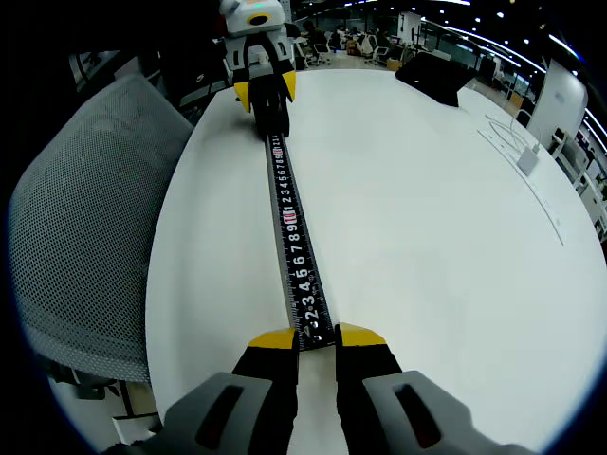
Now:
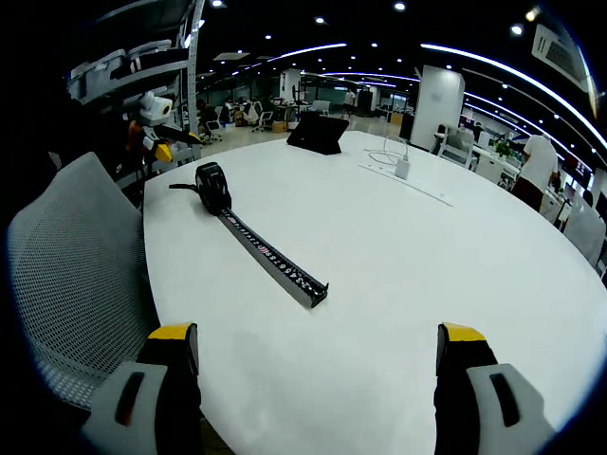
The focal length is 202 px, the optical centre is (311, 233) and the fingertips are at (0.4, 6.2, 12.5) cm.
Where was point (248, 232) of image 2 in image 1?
[288, 178]
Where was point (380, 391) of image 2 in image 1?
out of view
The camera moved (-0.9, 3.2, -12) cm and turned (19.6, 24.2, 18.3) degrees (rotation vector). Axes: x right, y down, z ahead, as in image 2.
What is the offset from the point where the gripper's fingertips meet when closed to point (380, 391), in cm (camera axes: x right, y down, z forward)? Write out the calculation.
Same point in image 1: out of view, so can't triangulate
Depth ~ 13.2 cm
Right of the camera ~ 6.2 cm
Down from the camera ~ 14.2 cm
From the fingertips = (right, down, depth) - fingertips = (6.2, 14.2, 13.2) - (0.4, 6.2, 12.5) = (5.8, 8.0, 0.7) cm
Would closing now pinch that exact spot? no
